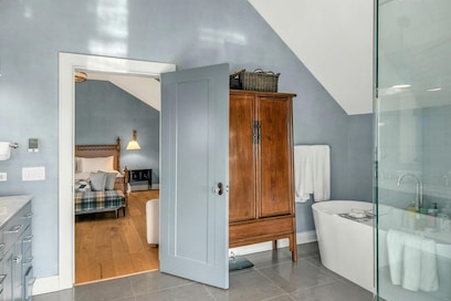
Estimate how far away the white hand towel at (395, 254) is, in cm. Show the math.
Endpoints: (396, 230), (393, 284)
Physical span ≈ 28.9 cm
Span in the image = √((396 − 393)² + (284 − 230)²) = 54 px
Focal length ≈ 320 px
Distance from the camera = focal length × physical span ÷ span in the image = 320 × 28.9 ÷ 54 = 171.3 cm
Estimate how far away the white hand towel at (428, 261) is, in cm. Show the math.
Endpoints: (429, 239), (429, 292)
Physical span ≈ 29.1 cm
Span in the image = 292 − 239 = 53 px
Distance from the camera = focal length × physical span ÷ span in the image = 320 × 29.1 ÷ 53 = 175.7 cm
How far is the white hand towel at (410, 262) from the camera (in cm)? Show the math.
Endpoints: (413, 235), (410, 290)
Physical span ≈ 30.0 cm
Span in the image = √((413 − 410)² + (290 − 235)²) = 55 px
Distance from the camera = focal length × physical span ÷ span in the image = 320 × 30.0 ÷ 55 = 174.5 cm
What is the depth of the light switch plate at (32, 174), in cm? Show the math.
Endpoints: (21, 174), (45, 173)
Physical span ≈ 22.4 cm
Span in the image = √((45 − 21)² + (174 − 173)²) = 24 px
Distance from the camera = focal length × physical span ÷ span in the image = 320 × 22.4 ÷ 24 = 298.7 cm
